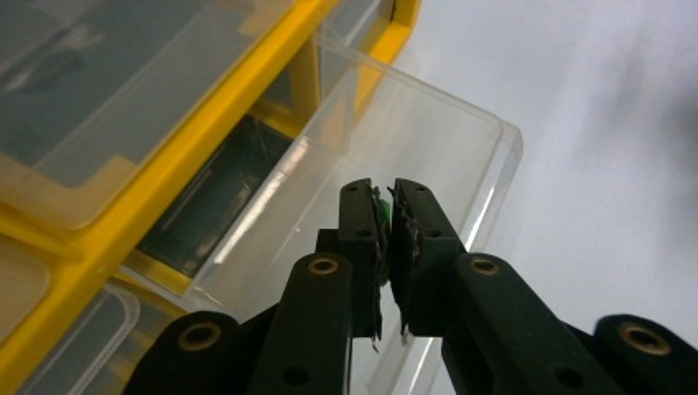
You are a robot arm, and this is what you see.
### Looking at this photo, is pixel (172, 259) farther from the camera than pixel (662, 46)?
No

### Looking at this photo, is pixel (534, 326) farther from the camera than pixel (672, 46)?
No

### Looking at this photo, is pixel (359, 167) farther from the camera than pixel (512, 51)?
No

